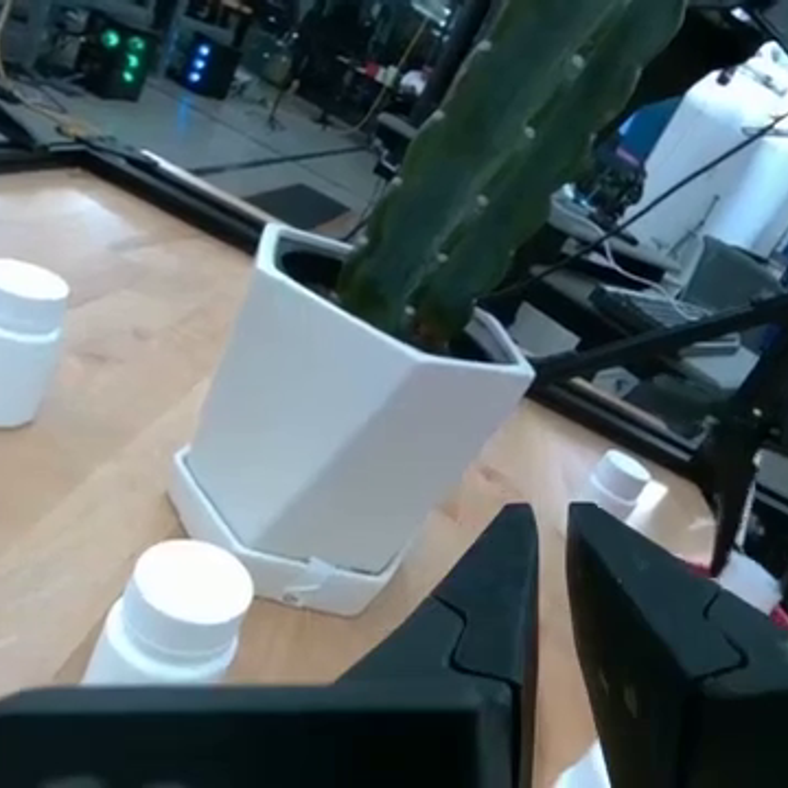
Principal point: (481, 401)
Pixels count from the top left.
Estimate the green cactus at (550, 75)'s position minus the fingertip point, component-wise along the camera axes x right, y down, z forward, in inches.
(0.7, -5.7, 6.4)
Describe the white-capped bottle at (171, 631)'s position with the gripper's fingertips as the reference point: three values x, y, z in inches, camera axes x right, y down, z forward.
(-3.9, 1.9, 3.7)
